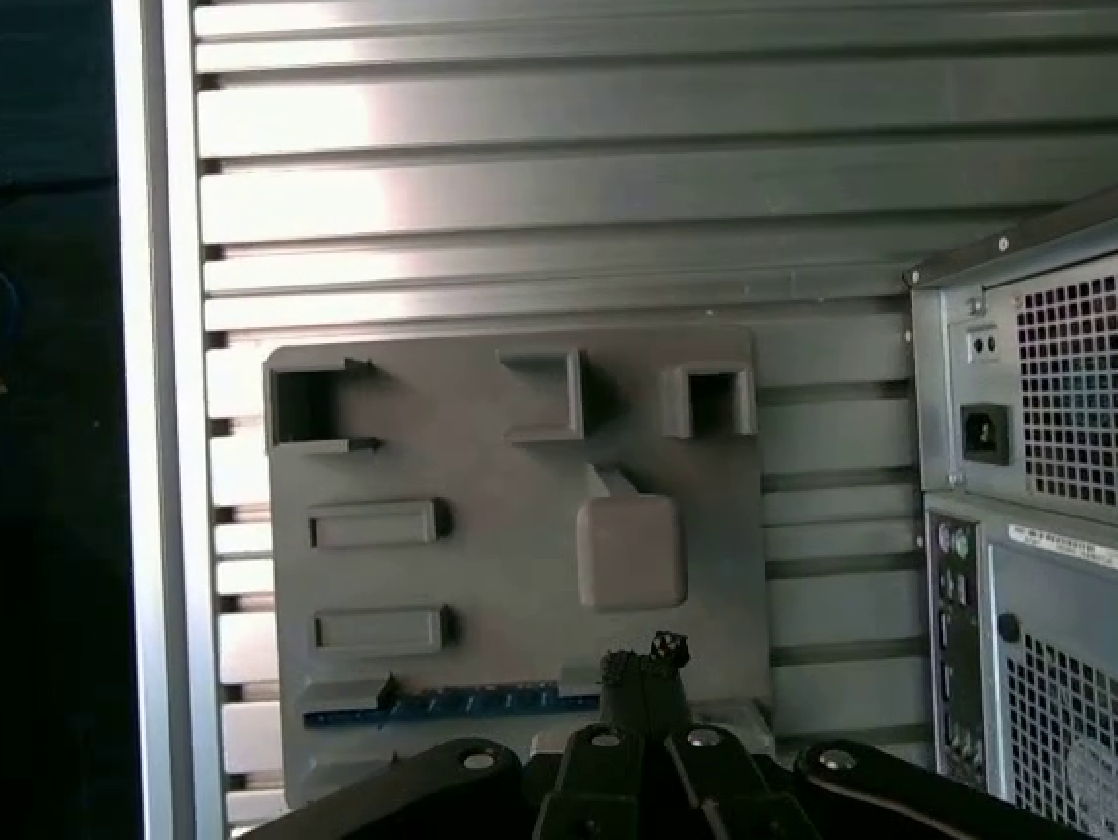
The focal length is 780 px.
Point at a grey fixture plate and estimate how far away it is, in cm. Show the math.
Location: (431, 460)
Edge pixels: (276, 575), (762, 548)
Size in pixels = √((762 - 276)² + (575 - 548)²) = 487 px
Physical size ≈ 21.6 cm
Distance = focal length × physical size / size in pixels = 780 × 21.6 / 487 = 34.6 cm
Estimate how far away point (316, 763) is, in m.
0.334
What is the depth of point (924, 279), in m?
0.333
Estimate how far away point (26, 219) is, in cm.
115.6
